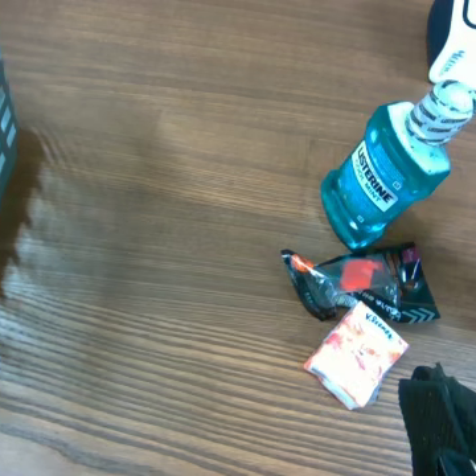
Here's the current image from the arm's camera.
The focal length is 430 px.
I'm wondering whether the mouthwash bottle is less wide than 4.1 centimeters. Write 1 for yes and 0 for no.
0
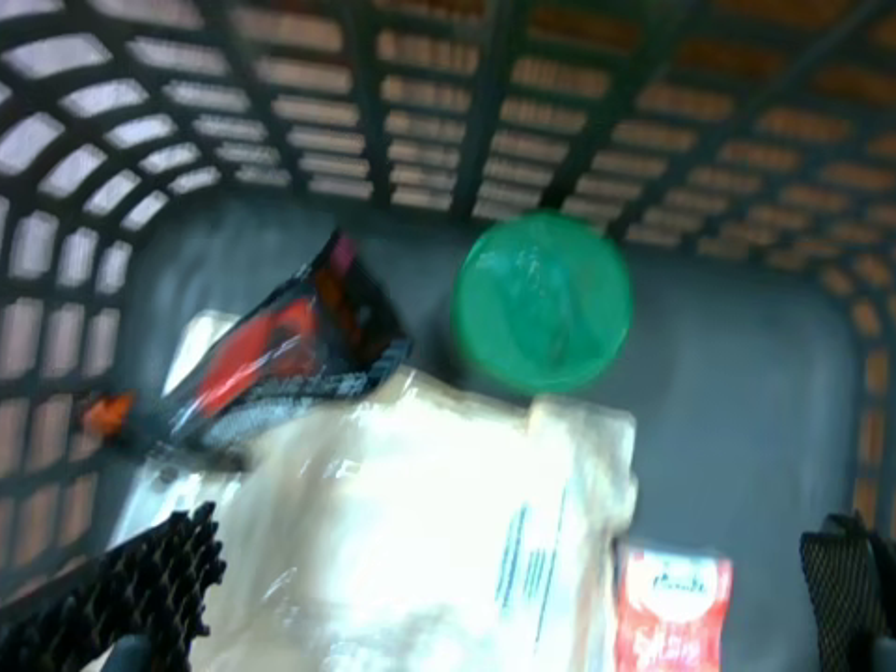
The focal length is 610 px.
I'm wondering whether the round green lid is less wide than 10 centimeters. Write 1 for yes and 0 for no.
1
